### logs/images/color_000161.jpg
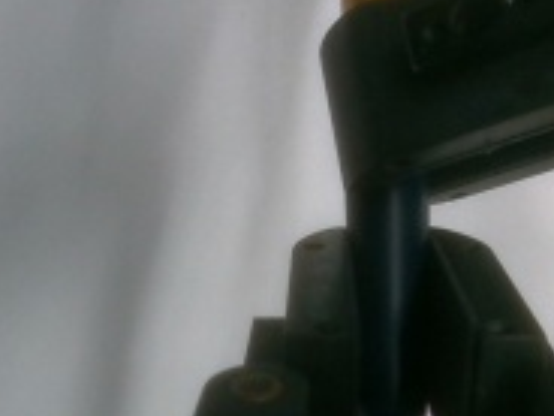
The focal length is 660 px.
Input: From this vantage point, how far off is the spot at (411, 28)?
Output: Approx. 72 millimetres.
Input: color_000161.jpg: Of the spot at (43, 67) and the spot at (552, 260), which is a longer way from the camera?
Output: The spot at (552, 260).
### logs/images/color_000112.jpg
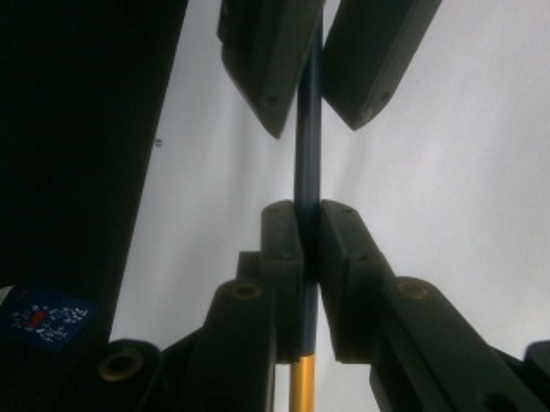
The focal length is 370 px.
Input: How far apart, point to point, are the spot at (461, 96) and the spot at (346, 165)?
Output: Approx. 54 millimetres.
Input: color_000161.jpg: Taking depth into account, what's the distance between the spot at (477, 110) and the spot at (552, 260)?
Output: Approx. 187 millimetres.
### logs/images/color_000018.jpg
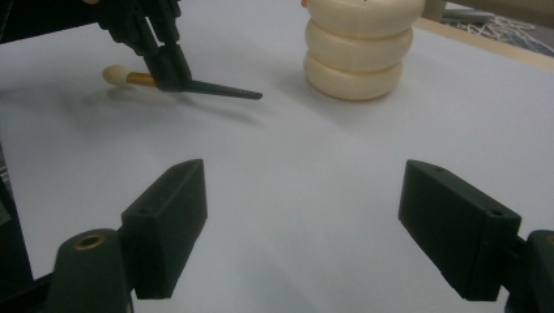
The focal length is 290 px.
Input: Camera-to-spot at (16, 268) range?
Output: Approx. 177 millimetres.
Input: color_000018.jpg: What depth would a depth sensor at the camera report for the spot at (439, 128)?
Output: Approx. 261 millimetres.
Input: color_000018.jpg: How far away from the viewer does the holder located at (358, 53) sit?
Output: Approx. 247 millimetres.
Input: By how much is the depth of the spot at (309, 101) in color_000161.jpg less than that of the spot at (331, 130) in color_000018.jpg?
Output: 91 millimetres.
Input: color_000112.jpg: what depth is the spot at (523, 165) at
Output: Approx. 155 millimetres.
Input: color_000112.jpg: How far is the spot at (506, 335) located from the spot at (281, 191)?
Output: Approx. 119 millimetres.
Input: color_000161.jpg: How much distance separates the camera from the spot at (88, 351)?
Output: Approx. 127 millimetres.
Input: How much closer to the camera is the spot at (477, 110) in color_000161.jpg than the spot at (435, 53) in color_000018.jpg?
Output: 275 millimetres.
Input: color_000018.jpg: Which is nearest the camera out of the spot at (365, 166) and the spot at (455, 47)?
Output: The spot at (365, 166).
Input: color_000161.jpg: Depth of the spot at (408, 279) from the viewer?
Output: Approx. 87 millimetres.
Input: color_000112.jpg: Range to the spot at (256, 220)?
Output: Approx. 150 millimetres.
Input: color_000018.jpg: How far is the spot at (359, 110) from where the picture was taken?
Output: Approx. 281 millimetres.
